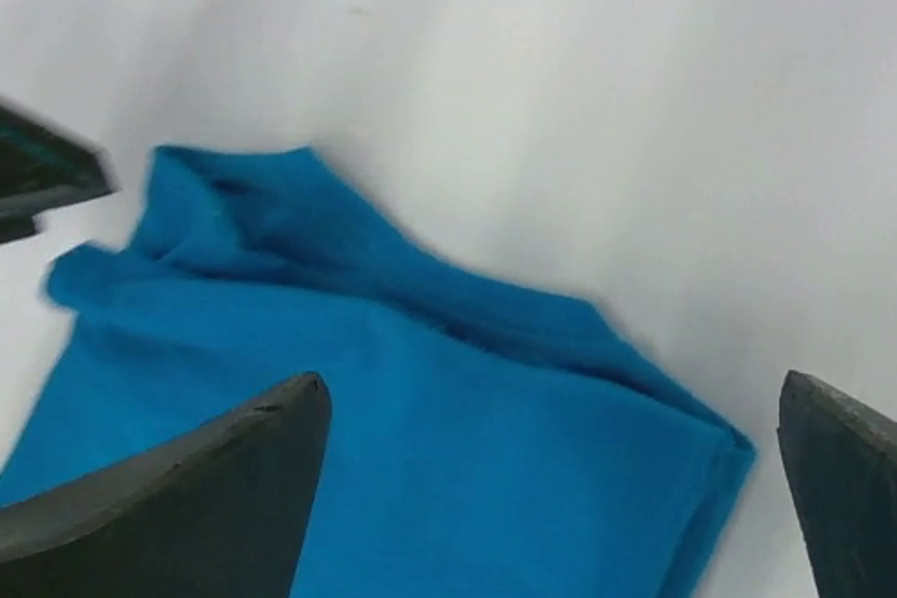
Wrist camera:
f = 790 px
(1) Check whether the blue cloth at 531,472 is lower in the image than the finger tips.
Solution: yes
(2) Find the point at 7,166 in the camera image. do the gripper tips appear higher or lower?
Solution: lower
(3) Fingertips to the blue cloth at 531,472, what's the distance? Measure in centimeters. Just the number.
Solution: 11.5
